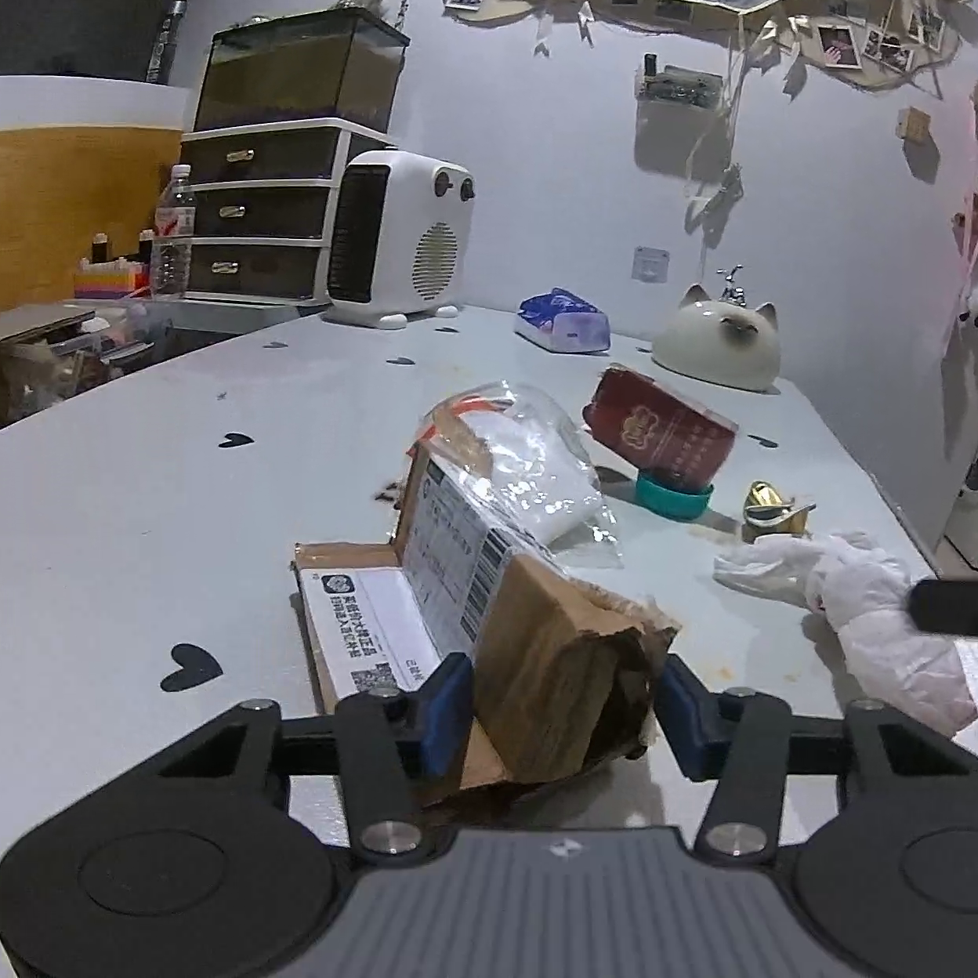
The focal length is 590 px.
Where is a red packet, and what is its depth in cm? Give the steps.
Location: (660, 429)
Endpoints: (592, 396), (721, 465)
Span in pixels = sqrt((721 - 592)^2 + (465 - 396)^2) = 146 px
Actual span ≈ 8.9 cm
Distance from the camera = focal length * actual span / span in pixels = 590 * 8.9 / 146 = 36.0 cm
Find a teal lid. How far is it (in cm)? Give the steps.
Location: (675, 499)
Endpoints: (635, 491), (709, 506)
Span in pixels = sqrt((709 - 635)^2 + (506 - 491)^2) = 76 px
Actual span ≈ 4.8 cm
Distance from the camera = focal length * actual span / span in pixels = 590 * 4.8 / 76 = 37.3 cm
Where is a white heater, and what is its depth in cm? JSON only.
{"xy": [401, 242], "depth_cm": 65.5}
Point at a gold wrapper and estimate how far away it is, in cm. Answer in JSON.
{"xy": [773, 503], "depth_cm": 35.5}
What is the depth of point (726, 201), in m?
0.805
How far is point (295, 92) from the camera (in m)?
0.633
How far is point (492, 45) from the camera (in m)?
0.733
